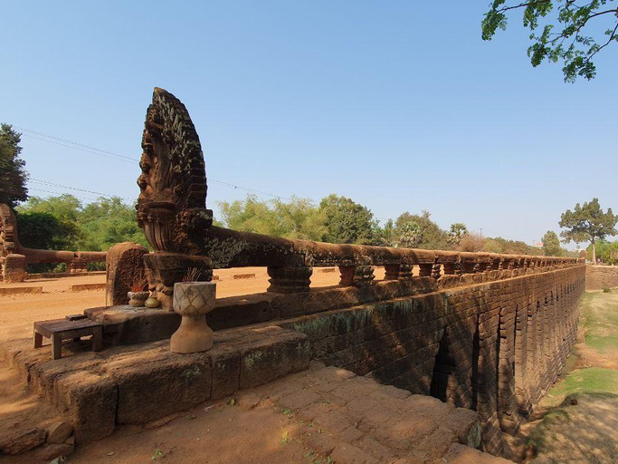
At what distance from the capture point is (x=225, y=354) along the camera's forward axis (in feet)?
7.43

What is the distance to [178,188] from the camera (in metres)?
2.81

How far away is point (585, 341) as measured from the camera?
19223mm

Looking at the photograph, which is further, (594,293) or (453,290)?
(594,293)

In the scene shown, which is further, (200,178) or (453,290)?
(453,290)

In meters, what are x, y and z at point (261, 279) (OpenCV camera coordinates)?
(-1.83, 1.86, 12.63)

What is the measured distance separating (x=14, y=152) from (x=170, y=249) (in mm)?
30276

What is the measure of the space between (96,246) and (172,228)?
1376 inches

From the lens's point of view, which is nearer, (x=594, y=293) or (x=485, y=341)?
(x=485, y=341)

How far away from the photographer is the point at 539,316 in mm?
12571

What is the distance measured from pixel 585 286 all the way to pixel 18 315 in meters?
49.6

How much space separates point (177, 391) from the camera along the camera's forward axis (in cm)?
202

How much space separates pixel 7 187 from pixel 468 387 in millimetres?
29377

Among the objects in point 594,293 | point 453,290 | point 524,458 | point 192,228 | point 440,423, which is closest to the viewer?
point 440,423

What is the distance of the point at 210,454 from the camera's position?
5.38ft

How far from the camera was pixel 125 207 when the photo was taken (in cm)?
5870

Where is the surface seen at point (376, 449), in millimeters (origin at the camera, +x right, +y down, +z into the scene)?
(347, 1114, 1661)

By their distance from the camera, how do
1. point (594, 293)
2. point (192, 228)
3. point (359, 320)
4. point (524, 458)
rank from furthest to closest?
point (594, 293), point (524, 458), point (359, 320), point (192, 228)

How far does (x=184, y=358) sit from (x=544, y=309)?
15.3 metres

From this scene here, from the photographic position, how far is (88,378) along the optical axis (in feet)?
5.95

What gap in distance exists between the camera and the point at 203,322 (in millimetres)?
2344

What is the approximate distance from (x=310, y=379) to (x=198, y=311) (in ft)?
3.43

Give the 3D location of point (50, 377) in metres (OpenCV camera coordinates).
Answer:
(-1.51, 0.85, 1.90)
